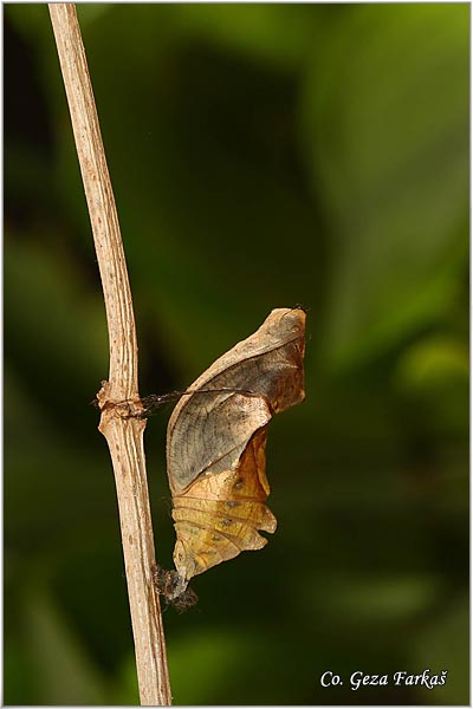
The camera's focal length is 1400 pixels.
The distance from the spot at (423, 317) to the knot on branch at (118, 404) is 82 mm.
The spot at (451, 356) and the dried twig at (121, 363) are 87 mm apart.
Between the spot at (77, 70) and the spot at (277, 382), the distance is 45 mm.
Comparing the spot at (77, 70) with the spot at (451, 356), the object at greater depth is the spot at (451, 356).
